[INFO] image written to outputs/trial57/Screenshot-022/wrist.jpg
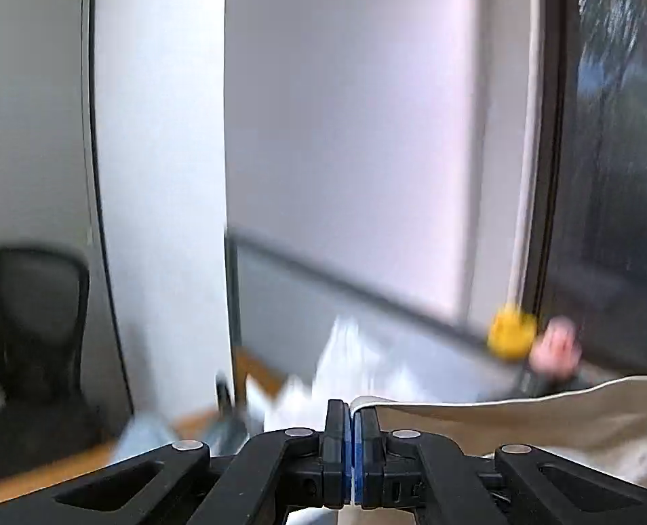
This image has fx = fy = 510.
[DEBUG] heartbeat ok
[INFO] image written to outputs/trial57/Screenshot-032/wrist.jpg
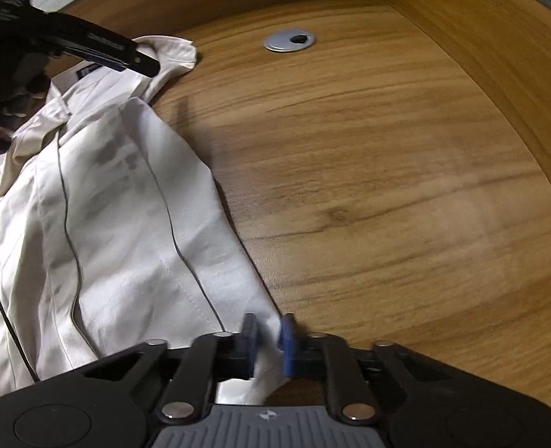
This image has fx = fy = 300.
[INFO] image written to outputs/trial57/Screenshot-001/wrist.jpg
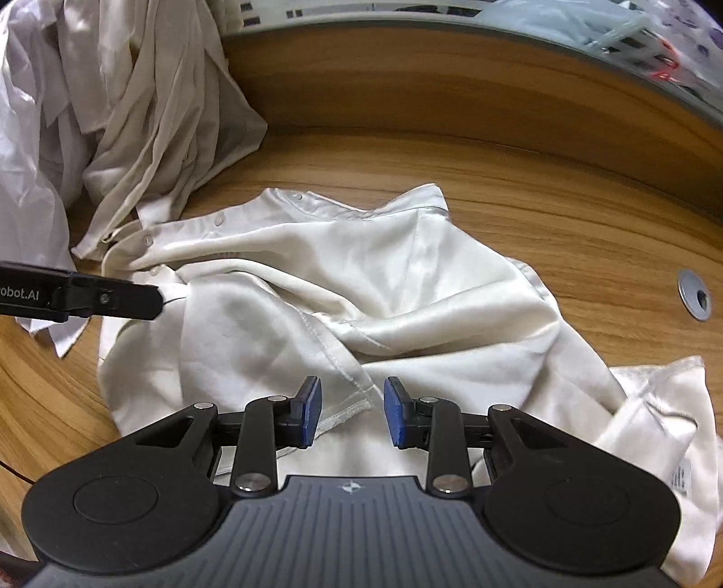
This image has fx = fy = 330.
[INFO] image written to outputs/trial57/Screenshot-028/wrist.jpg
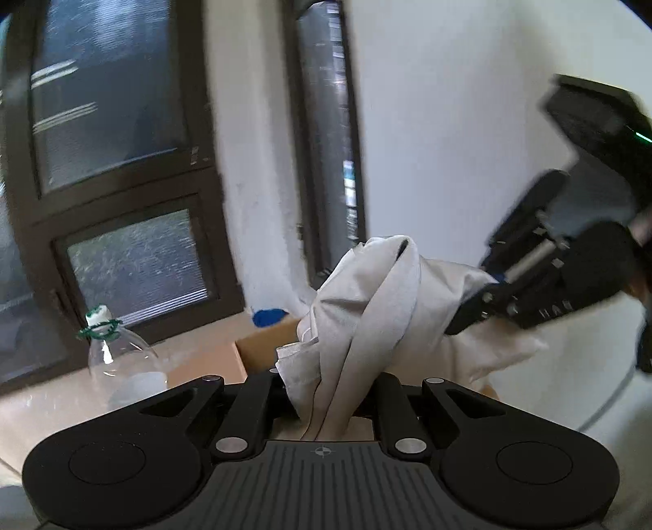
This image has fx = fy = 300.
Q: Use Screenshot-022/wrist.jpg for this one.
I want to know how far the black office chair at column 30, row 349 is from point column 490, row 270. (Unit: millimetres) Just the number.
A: 1348
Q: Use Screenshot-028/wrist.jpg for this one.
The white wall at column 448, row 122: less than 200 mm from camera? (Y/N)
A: N
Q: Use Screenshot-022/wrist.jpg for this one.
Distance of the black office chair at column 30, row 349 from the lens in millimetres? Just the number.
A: 1368
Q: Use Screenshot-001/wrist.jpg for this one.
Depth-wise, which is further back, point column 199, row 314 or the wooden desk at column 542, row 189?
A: wooden desk at column 542, row 189
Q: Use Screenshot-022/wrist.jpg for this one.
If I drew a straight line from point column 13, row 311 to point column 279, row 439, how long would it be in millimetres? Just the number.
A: 1595
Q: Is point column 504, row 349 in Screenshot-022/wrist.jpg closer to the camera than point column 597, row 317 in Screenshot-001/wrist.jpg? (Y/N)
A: N
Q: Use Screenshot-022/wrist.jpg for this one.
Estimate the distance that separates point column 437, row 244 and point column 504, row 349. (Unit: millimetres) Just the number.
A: 718
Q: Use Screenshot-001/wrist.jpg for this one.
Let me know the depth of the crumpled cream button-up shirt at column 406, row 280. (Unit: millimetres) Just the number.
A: 252
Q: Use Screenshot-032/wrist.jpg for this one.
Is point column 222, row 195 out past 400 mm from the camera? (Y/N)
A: N
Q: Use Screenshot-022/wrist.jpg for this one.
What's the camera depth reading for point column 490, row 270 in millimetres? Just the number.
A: 1130
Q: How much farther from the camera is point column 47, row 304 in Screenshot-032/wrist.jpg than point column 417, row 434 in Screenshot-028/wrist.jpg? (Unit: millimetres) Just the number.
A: 124
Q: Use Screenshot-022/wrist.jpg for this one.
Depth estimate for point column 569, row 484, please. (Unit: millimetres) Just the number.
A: 75
